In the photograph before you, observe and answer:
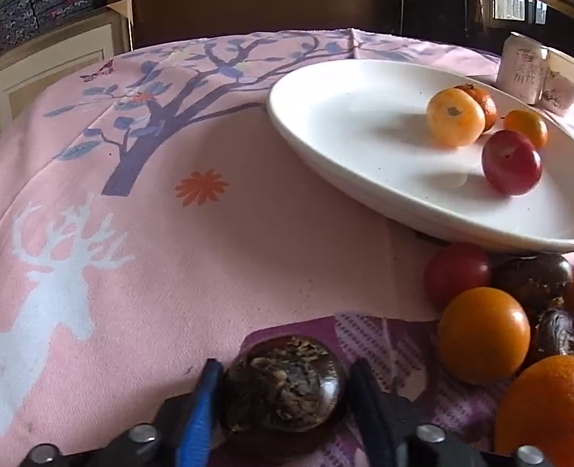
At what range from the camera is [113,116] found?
0.986 ft

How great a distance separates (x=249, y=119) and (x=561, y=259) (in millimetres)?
232

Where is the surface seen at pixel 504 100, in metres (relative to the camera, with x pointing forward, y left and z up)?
(0.274, -0.210, 0.138)

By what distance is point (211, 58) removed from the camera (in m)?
0.42

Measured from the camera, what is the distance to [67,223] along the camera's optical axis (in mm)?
186

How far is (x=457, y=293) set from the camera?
130 millimetres

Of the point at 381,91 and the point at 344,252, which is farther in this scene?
the point at 381,91

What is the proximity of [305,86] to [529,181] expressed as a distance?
0.17 m

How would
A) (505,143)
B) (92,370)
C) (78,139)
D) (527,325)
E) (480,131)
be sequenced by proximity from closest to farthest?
1. (527,325)
2. (92,370)
3. (505,143)
4. (480,131)
5. (78,139)

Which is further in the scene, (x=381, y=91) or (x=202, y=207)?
(x=381, y=91)

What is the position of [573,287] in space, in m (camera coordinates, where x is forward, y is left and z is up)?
(0.123, -0.137, -0.020)

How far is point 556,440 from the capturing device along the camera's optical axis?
0.07m

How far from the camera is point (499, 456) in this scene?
0.06m

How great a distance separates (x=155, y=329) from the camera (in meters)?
0.14

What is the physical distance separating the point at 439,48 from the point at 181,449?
641mm

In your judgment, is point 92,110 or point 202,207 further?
point 92,110

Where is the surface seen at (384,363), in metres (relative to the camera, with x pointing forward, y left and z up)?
(0.124, -0.038, -0.050)

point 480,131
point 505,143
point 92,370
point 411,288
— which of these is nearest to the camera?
point 92,370

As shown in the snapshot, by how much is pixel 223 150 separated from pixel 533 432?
0.23 meters

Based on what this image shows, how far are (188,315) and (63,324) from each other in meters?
0.06

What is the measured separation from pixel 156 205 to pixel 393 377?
0.16 metres

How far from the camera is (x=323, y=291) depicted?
0.490 feet

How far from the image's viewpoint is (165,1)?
2.914 ft
